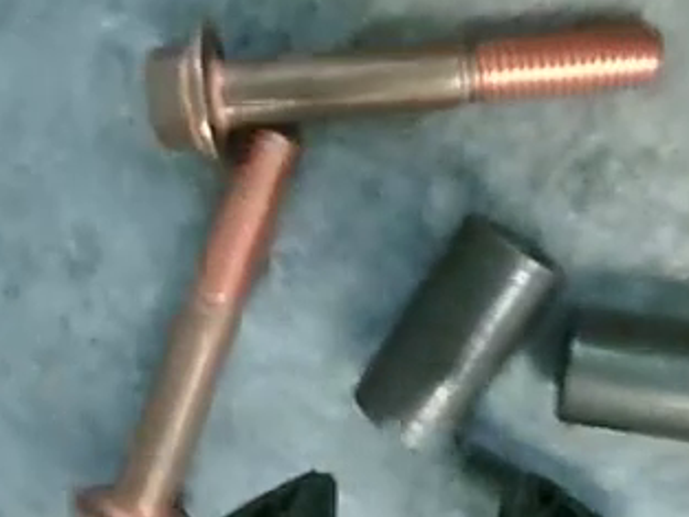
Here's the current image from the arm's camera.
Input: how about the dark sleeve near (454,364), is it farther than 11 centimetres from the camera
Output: yes
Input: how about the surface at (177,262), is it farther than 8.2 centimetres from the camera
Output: yes
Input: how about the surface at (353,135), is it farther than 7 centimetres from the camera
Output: yes
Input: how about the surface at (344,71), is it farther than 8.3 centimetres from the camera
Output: yes
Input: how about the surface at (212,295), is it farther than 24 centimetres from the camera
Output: no
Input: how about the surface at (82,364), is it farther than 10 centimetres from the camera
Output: yes
